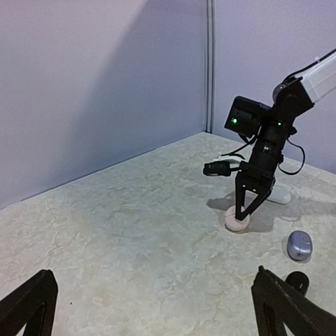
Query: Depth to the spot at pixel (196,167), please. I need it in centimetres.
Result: 68.4
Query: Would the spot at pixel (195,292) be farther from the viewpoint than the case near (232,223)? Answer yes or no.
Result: No.
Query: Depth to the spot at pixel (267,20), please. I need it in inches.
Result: 26.6
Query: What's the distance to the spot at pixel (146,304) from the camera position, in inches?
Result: 11.8
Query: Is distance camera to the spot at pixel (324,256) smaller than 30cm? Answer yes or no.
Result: No.
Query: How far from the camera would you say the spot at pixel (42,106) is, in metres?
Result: 0.511
